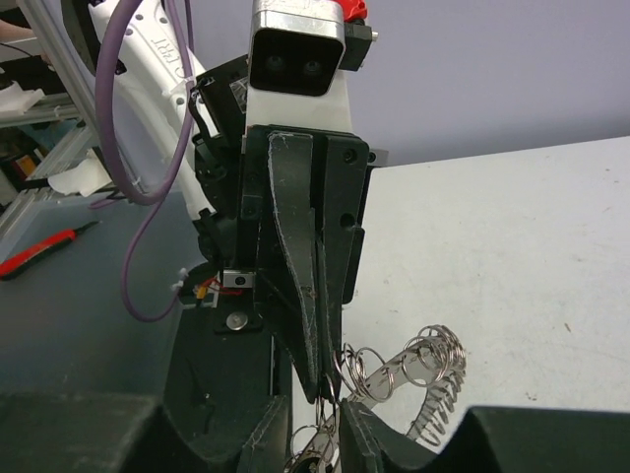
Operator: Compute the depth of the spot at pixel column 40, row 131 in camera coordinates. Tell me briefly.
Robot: Roughly 124.4 centimetres from the viewpoint.
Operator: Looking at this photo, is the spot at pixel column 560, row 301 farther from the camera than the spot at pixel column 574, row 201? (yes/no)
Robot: No
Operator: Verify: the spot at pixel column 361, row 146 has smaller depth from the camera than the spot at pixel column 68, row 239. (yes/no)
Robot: Yes
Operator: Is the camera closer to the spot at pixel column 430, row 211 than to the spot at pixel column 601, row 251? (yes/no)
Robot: No
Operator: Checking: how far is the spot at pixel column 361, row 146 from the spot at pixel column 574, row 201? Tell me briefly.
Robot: Looks like 56.6 centimetres.
